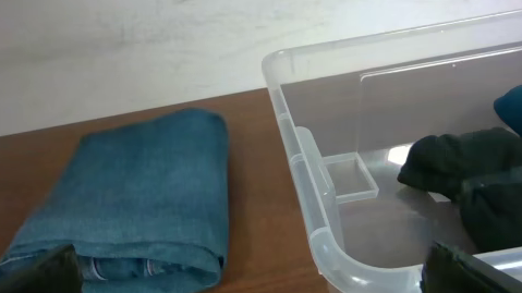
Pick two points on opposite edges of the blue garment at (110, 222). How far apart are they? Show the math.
Physical span ≈ 19.2 cm
Opposite edges: (8, 250), (227, 192)
Apparent span = √((227 − 8)² + (250 − 192)²) = 227 px
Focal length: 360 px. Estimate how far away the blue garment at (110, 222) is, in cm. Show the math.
Depth = focal length × physical span ÷ apparent span = 360 × 19.2 ÷ 227 = 30.4 cm
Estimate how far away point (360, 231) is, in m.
0.314
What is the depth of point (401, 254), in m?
0.286
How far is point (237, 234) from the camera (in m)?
0.336
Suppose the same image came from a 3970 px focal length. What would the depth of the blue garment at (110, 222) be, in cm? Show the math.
Depth = focal length × physical span ÷ apparent span = 3970 × 19.2 ÷ 227 = 335.8 cm
